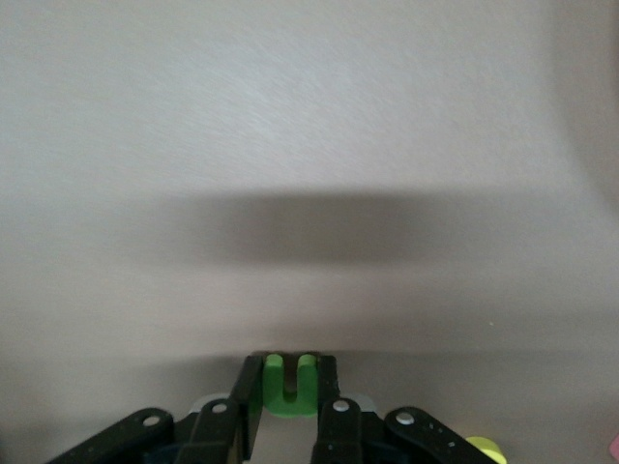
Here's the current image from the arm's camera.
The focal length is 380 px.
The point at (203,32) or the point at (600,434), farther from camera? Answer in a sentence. Between the point at (203,32) and the point at (600,434), the more distant from the lens is the point at (600,434).
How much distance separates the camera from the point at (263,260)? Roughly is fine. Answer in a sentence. The depth at the point at (263,260) is 15 centimetres.
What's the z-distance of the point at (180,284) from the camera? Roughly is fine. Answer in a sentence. In this image, the depth of the point at (180,284) is roughly 16 centimetres.
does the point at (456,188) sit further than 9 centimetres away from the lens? yes
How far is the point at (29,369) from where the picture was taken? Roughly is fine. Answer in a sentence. From the viewpoint of this photo, the point at (29,369) is 16 centimetres away.
